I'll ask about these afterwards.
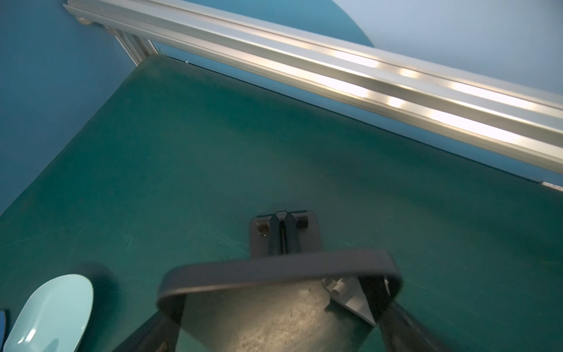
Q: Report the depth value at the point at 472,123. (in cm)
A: ~14.6 centimeters
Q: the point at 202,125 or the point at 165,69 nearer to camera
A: The point at 202,125
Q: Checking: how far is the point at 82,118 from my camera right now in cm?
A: ~29.0 centimeters
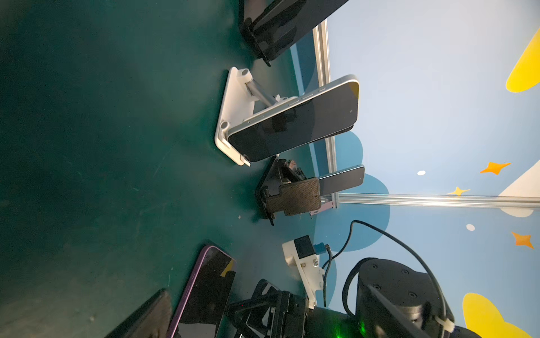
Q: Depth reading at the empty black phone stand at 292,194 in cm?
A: ~30.9 centimeters
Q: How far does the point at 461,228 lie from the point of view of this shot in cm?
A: ~78.3 centimeters
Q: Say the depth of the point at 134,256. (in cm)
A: ~14.2 centimeters
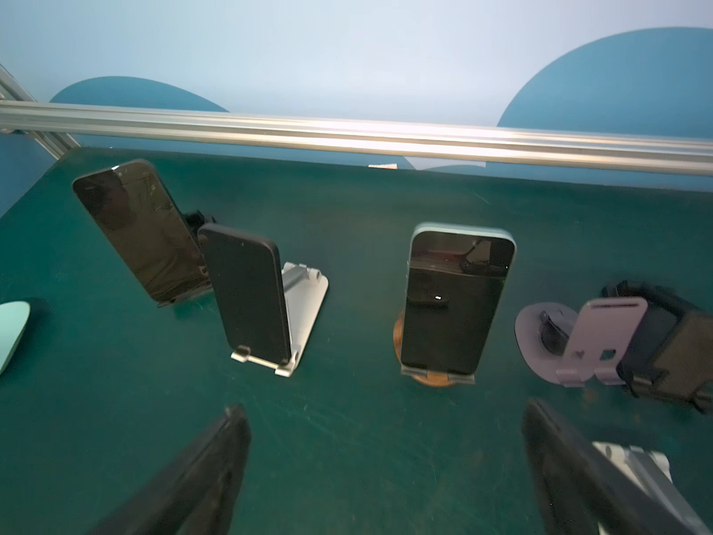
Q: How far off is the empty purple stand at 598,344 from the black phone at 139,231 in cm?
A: ~46.2 centimeters
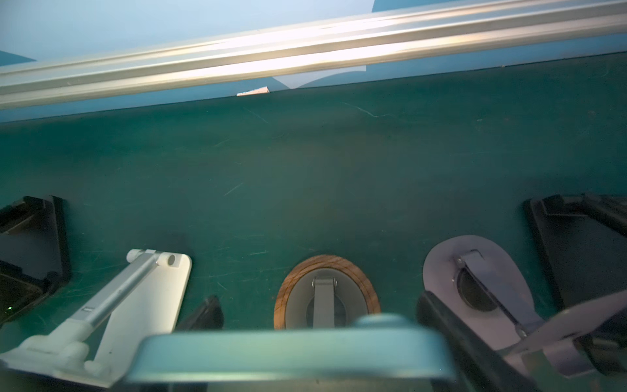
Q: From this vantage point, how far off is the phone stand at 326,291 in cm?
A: ~17.8 centimeters
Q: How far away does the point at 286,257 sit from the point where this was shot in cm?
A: ~21.9 centimeters
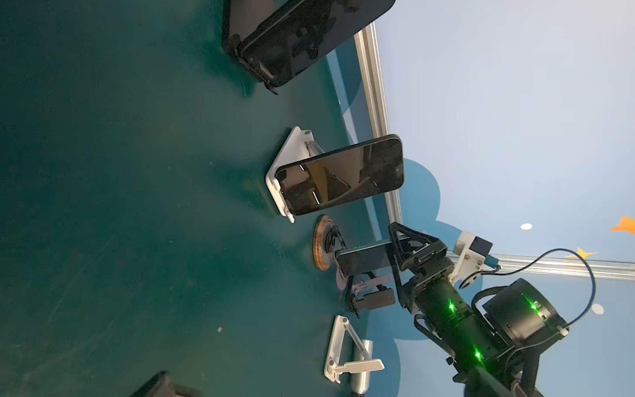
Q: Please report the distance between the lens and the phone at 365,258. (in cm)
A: ~45.6 centimeters
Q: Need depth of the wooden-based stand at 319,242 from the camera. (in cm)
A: ~47.4 centimeters
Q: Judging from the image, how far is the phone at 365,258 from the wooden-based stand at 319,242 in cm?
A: ~7.7 centimeters
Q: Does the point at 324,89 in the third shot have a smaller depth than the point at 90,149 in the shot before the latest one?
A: No
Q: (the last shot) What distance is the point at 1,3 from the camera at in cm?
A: ~14.5 centimeters
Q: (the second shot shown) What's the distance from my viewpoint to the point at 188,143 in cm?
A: ~18.7 centimeters
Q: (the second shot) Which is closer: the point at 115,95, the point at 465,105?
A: The point at 115,95
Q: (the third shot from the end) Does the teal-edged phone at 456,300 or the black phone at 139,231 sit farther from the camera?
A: The black phone
